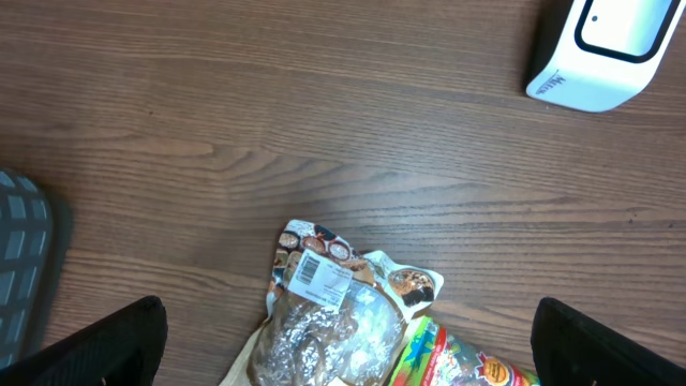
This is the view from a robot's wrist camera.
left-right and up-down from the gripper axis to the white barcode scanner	right by 9 inches / up by 1 inch
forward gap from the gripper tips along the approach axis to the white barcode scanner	10 inches
